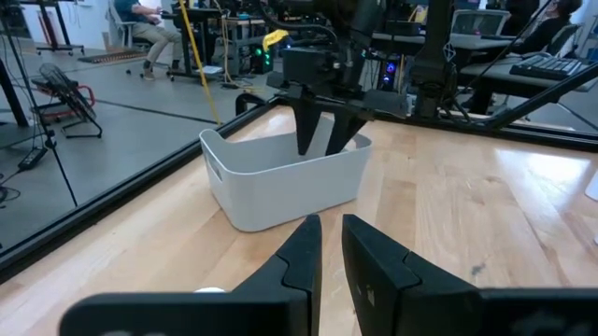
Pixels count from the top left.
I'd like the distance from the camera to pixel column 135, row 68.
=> I'd say 496.5 cm.
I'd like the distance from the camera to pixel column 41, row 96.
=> I'd say 295.5 cm.
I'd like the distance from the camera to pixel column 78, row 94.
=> I'd say 268.8 cm.
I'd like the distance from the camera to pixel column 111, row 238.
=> I'd say 32.2 cm.
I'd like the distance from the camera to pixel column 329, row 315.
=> I'd say 25.5 cm.
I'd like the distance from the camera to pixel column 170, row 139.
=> I'd say 269.1 cm.
